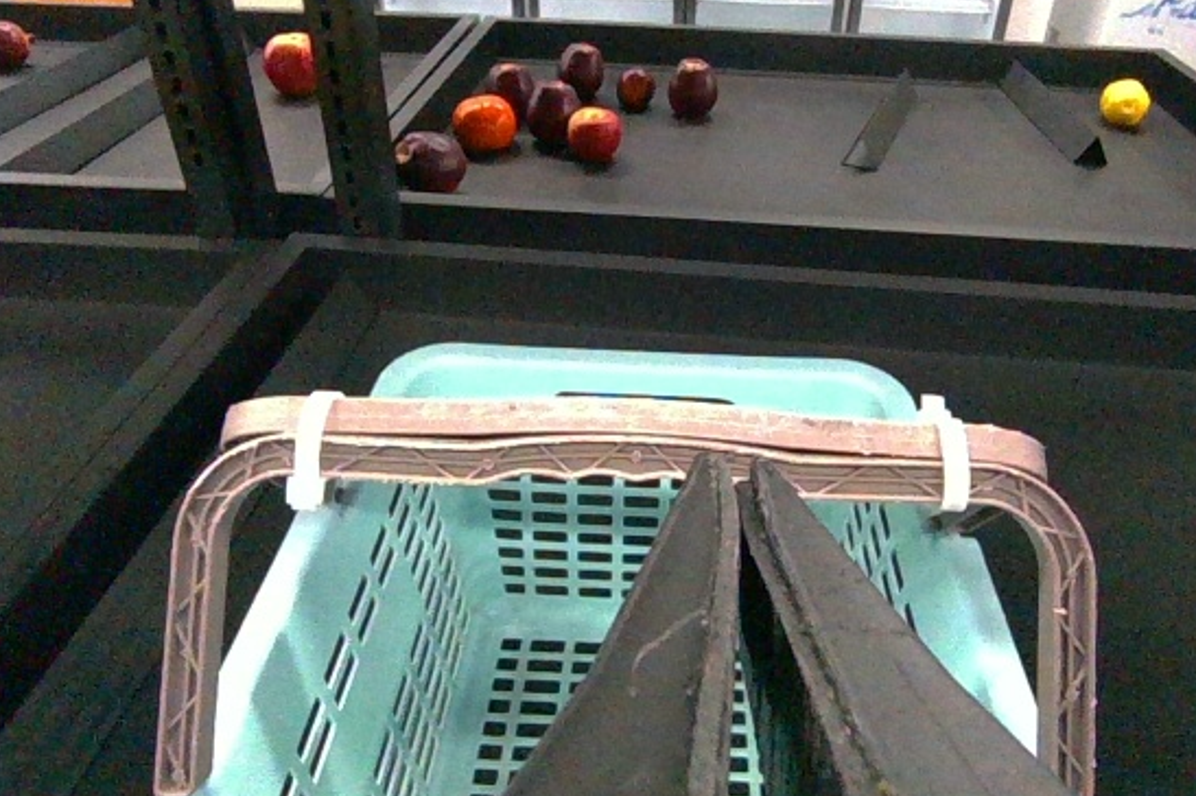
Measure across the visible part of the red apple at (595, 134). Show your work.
True size ≈ 7.5 cm
Endpoints: (595, 108), (595, 162)
Apparent size = 162 − 108 = 54 px
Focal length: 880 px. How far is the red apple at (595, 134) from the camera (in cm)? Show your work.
Depth = focal length × true size / apparent size = 880 × 7.5 / 54 = 122.2 cm
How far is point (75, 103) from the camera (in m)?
1.44
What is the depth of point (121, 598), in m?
0.54
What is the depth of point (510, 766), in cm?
48.0
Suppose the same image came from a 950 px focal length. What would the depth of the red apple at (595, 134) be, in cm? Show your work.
Depth = focal length × true size / apparent size = 950 × 7.5 / 54 = 131.9 cm
